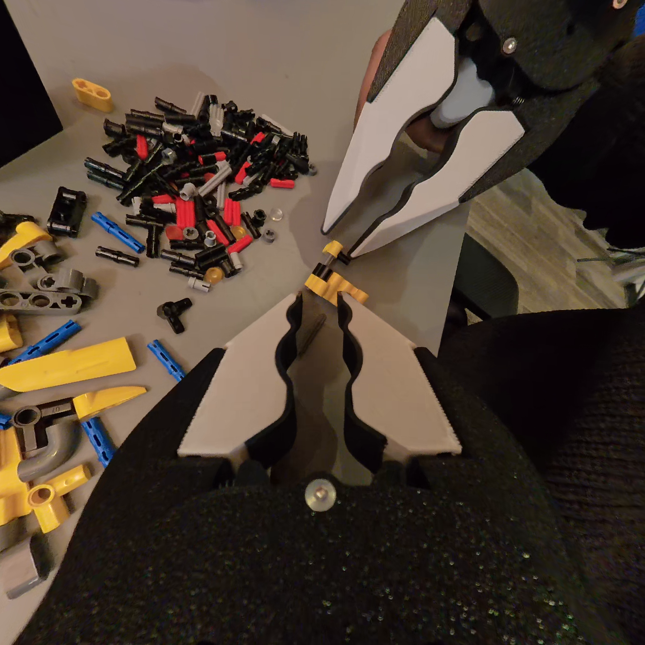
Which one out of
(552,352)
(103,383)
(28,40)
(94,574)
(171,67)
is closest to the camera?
(94,574)

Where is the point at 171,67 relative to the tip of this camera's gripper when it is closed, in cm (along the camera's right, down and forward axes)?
(-9.4, -14.5, 1.6)

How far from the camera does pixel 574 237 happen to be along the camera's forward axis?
2.089 metres

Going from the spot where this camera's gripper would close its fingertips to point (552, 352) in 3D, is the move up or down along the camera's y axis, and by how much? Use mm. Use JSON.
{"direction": "down", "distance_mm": 36}

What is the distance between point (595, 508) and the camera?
0.404ft

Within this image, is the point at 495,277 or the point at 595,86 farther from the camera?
the point at 495,277

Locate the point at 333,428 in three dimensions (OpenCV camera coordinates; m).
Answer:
(0.006, 0.059, 0.150)

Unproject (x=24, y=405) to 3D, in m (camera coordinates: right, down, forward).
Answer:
(-0.112, 0.031, 0.102)

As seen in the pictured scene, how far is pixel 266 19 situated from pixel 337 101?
0.267 feet

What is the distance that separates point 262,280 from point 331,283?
0.131ft

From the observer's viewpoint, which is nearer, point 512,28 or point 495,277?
point 512,28

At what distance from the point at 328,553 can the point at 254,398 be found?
0.041 metres

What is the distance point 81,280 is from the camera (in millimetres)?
112

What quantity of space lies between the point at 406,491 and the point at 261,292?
12.5 centimetres

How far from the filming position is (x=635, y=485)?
0.120 m

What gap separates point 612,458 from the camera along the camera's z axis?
0.420 feet

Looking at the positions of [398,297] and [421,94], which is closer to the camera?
[421,94]

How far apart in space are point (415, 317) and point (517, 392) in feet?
0.273

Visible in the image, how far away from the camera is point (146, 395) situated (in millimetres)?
119

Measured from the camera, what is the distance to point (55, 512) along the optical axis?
3.68 inches

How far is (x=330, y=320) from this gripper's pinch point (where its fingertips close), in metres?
0.021

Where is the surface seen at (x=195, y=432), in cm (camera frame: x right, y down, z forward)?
(-3.2, 2.7, 6.7)

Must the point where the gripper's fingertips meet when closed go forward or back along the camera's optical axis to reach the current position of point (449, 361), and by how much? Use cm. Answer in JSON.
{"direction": "forward", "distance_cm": 6.9}

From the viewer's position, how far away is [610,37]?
0.380ft

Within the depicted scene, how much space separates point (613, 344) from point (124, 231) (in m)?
0.276

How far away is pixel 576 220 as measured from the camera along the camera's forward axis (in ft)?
7.216

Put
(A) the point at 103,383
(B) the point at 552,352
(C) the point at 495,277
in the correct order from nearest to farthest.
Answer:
(A) the point at 103,383
(B) the point at 552,352
(C) the point at 495,277
